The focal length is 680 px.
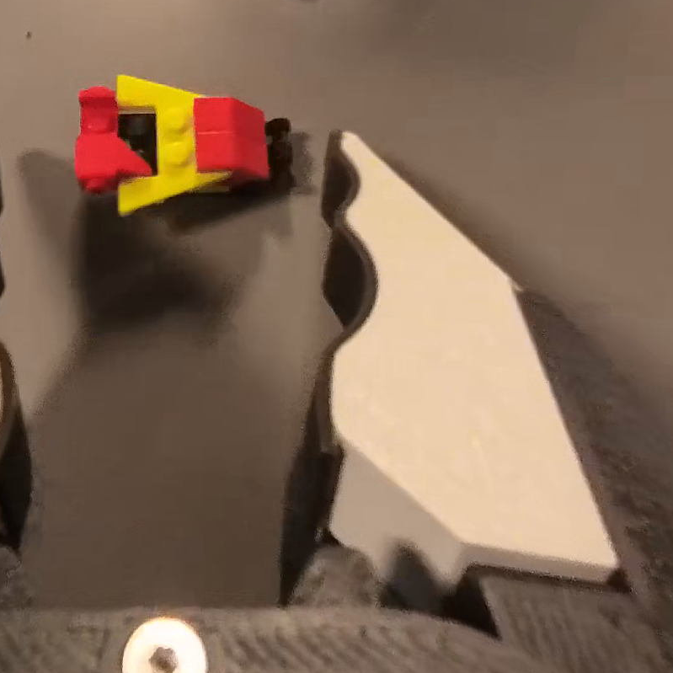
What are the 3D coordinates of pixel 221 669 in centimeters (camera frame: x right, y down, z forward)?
(-1.0, 2.4, 5.5)

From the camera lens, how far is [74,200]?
0.14m

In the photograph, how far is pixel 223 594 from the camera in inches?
5.59

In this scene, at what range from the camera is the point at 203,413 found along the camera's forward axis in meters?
0.14

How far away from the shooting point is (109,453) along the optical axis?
13.9cm

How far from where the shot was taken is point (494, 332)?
94mm

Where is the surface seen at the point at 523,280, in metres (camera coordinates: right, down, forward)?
(0.038, -0.014, 0.165)

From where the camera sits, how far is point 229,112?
13.3 cm

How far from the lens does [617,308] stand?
0.17 m

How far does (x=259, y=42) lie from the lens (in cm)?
15.9

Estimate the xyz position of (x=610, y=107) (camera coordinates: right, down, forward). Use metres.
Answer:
(0.063, -0.057, 0.177)

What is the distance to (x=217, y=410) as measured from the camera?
14.6 cm
